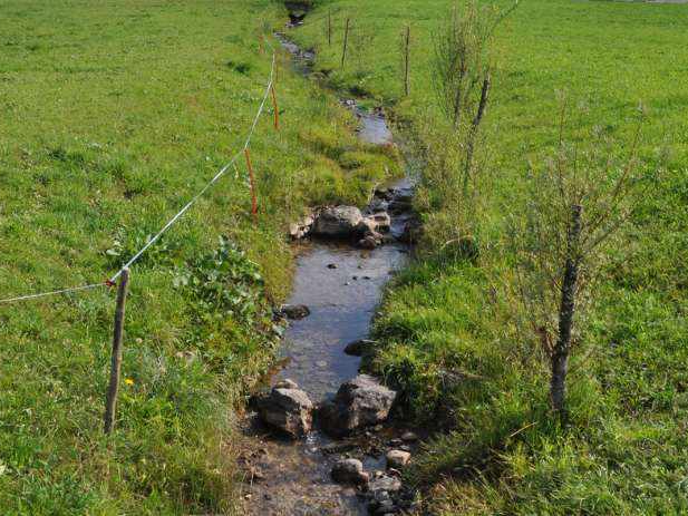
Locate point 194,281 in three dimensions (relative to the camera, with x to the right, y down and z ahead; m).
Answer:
(-2.59, 0.41, 11.38)

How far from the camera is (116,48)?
32.4m

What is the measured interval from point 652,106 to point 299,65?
2233 cm

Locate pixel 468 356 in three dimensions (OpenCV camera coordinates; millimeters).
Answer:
(1877, 1475, 9785)

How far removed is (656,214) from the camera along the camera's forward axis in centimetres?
1273

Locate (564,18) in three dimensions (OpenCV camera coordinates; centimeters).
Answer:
(1609, -1748, 4732)

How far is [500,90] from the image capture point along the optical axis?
87.8 feet

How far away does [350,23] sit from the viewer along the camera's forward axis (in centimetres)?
4600

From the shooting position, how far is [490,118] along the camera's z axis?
75.5ft

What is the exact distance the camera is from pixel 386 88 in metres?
30.1

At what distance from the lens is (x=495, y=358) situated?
29.4 ft

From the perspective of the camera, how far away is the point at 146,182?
47.6 feet

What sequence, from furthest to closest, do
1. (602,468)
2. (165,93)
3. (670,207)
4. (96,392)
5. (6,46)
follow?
1. (6,46)
2. (165,93)
3. (670,207)
4. (96,392)
5. (602,468)

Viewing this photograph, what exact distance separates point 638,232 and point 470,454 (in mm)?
6434

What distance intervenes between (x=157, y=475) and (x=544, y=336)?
4.79 metres

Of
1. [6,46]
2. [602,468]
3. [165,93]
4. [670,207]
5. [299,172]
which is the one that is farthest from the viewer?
[6,46]

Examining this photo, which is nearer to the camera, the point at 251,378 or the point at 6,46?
the point at 251,378

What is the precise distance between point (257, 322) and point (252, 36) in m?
33.7

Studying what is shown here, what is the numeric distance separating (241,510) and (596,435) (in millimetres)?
4170

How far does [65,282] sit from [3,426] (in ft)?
11.3

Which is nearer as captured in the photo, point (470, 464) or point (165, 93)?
point (470, 464)

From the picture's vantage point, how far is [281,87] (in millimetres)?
27667

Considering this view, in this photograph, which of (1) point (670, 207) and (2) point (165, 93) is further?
(2) point (165, 93)
